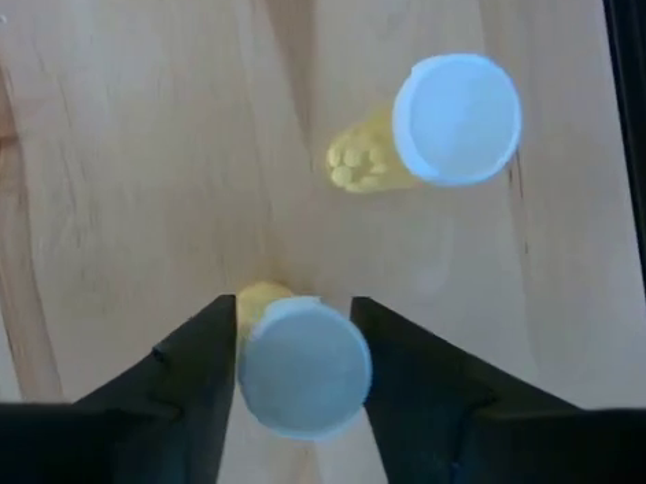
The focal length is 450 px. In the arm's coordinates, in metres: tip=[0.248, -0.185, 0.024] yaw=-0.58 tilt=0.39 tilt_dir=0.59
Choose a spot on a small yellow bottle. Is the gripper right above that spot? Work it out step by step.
Small yellow bottle: at (299, 368)
Going straight down, the gripper lands at: (302, 318)
Gap right in the picture ≈ -0.007 m
Gap up in the picture ≈ -0.004 m
Picture right, in the arm's axes = (cos(yaw), sin(yaw)) = (cos(-0.58), sin(-0.58)) = (0.836, -0.548)
Picture up, in the arm's axes = (-sin(yaw), cos(yaw)) = (0.548, 0.836)
Move = gap right · picture right + gap up · picture up = -0.007 · (0.836, -0.548) + (-0.004) · (0.548, 0.836) = (-0.008, 0.000) m
Target = tip + move = (0.248, -0.185) + (-0.008, 0.000) = (0.240, -0.185) m
Distance to move = √((-0.008)² + 0.000²) = 0.008 m
Lined up (within 0.02 m)? 0.008 < 0.02, so yes
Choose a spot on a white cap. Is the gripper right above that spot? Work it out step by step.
White cap: at (244, 381)
Going straight down, the gripper lands at: (302, 318)
Gap right in the picture ≈ -0.017 m
Gap up in the picture ≈ -0.007 m
Picture right, in the arm's axes = (cos(yaw), sin(yaw)) = (cos(-0.58), sin(-0.58)) = (0.836, -0.548)
Picture up, in the arm's axes = (-sin(yaw), cos(yaw)) = (0.548, 0.836)
Move = gap right · picture right + gap up · picture up = -0.017 · (0.836, -0.548) + (-0.007) · (0.548, 0.836) = (-0.018, 0.003) m
Target = tip + move = (0.248, -0.185) + (-0.018, 0.003) = (0.230, -0.182) m
Distance to move = √((-0.018)² + 0.003²) = 0.018 m
Lined up (within 0.02 m)? 0.018 < 0.02, so yes
